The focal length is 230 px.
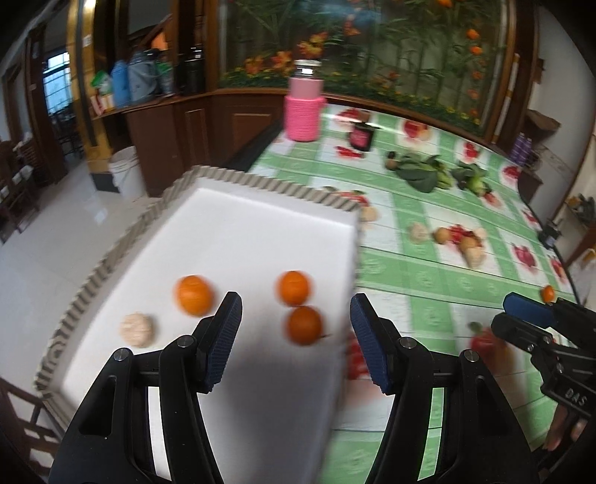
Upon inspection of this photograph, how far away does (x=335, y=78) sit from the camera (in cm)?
106.3

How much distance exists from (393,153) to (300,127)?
0.695 feet

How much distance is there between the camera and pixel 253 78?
1069 mm

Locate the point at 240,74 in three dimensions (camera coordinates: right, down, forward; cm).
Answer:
(-32.4, -100.8, 106.9)

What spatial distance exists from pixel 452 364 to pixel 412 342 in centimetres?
2.0

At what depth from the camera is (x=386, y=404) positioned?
145 millimetres

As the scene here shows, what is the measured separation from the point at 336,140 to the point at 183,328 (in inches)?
19.68

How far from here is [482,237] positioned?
0.279 meters

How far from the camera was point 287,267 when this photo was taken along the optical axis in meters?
0.229

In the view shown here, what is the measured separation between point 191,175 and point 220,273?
5.86 inches

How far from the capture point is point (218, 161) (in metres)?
1.467

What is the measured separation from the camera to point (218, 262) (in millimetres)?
221

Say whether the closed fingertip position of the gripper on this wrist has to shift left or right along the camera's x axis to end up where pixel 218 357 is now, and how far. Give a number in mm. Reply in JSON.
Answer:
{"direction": "left", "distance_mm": 29}

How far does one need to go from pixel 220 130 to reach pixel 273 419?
1512 mm

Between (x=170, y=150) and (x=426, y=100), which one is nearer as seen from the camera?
(x=426, y=100)

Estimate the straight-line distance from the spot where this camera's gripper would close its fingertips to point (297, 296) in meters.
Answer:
0.057

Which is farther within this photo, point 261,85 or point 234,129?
point 234,129

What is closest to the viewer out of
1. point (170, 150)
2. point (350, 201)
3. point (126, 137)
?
point (350, 201)

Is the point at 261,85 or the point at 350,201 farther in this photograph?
the point at 261,85

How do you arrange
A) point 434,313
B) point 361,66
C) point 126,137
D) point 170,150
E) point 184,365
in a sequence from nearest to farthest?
point 184,365
point 434,313
point 361,66
point 170,150
point 126,137

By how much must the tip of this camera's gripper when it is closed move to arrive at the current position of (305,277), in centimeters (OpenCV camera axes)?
(0.9, -0.6, 6.4)

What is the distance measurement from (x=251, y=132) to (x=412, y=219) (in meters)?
1.247

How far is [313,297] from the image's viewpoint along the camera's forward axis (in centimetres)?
20.7

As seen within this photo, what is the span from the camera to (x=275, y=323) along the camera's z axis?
0.185 metres

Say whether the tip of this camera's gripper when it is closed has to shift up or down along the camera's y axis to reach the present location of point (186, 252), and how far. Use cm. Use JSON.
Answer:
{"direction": "up", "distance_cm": 2.5}

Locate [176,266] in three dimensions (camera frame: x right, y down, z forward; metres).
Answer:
(-0.120, 0.023, 0.210)

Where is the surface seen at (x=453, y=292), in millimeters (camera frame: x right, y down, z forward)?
(191, 60, 226)
